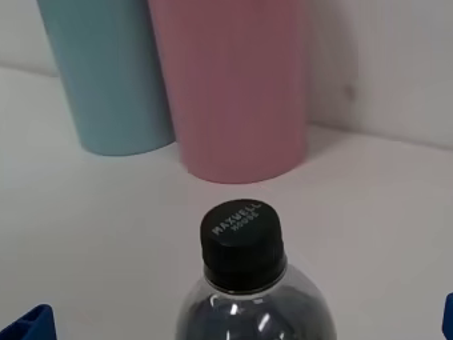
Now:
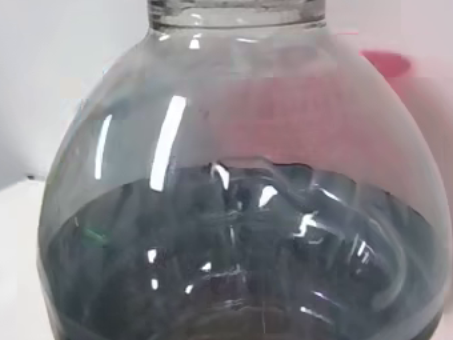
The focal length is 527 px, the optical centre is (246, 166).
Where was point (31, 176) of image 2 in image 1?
out of view
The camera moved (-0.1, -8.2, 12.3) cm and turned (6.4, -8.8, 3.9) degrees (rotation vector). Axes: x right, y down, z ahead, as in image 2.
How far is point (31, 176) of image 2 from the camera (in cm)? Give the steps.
Same point in image 1: out of view, so can't triangulate
Depth: about 103.7 cm
